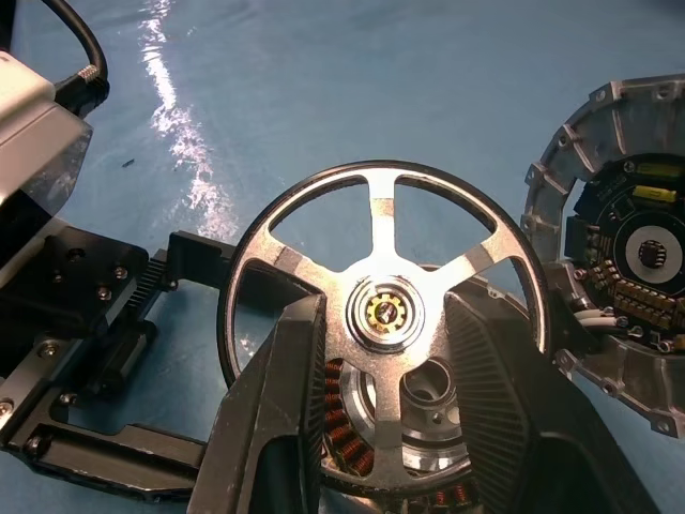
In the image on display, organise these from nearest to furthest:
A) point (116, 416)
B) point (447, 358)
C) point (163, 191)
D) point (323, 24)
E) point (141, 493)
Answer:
point (447, 358) < point (141, 493) < point (116, 416) < point (163, 191) < point (323, 24)

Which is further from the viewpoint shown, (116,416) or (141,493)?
(116,416)

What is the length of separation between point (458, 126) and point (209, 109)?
18.8cm

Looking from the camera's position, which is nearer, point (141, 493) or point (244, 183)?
point (141, 493)

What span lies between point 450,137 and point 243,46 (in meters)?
0.225

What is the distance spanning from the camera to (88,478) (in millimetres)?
122

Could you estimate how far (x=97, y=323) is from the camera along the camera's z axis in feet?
0.458

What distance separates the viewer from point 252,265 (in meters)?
0.104

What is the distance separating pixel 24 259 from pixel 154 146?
179 millimetres

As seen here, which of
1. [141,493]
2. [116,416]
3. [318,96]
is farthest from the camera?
[318,96]

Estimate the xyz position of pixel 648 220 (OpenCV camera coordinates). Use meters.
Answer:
(0.085, -0.011, 0.115)

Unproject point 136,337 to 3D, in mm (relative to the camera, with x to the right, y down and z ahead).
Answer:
(-83, 33, 175)

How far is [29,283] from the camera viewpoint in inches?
5.41

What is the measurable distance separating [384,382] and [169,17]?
477 millimetres

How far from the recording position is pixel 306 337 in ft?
0.249

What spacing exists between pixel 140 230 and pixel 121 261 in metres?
0.101

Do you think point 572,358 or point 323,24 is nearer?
point 572,358

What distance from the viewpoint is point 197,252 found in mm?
182

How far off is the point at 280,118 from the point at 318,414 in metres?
0.278

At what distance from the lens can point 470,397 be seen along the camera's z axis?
0.268 ft

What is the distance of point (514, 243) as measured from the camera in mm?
104

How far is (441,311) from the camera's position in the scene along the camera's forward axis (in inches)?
3.85

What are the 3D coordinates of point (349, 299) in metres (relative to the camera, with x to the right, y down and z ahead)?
(0.003, 0.009, 0.099)
